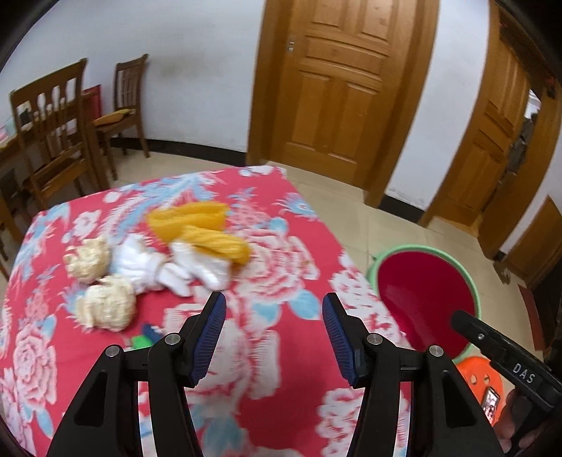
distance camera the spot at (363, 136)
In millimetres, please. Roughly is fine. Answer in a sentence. Seen from the camera, the spot at (363, 136) lies at a depth of 1304 mm.
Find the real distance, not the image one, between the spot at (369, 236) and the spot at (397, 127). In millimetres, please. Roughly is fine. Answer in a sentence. Between the spot at (369, 236) and the spot at (397, 127), the distance is 683 mm.
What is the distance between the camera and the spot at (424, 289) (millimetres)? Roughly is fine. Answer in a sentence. In this image, the depth of the spot at (424, 289) is roughly 392 mm.
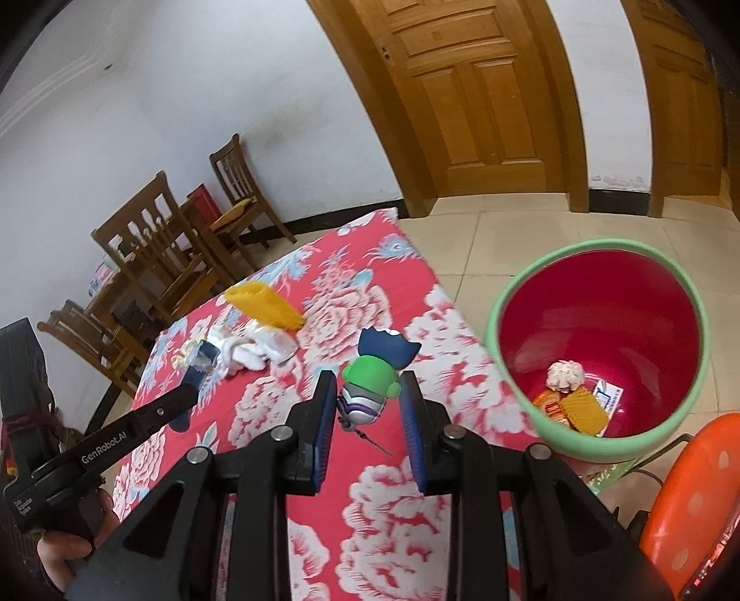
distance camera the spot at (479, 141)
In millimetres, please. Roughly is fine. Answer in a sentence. Seen from the camera, the spot at (479, 141) lies at a depth of 1221 mm.
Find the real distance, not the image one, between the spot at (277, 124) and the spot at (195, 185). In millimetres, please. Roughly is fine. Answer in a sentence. Between the spot at (277, 124) and the spot at (195, 185), the distance is 1250 mm.
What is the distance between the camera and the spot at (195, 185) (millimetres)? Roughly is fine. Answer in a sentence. In this image, the depth of the spot at (195, 185) is roughly 2094 mm.
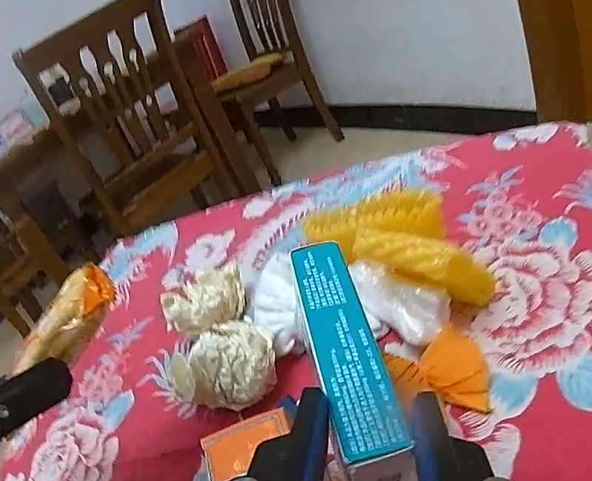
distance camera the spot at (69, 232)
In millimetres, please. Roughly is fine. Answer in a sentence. Seen from the camera, the spot at (69, 232) lies at a depth of 1441 mm.
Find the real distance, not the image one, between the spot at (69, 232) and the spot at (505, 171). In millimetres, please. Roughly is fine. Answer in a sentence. Between the spot at (69, 232) and the spot at (505, 171), the distance is 1443 mm.
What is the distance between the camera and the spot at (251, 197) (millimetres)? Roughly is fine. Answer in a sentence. In this image, the depth of the spot at (251, 197) is roughly 524 mm.
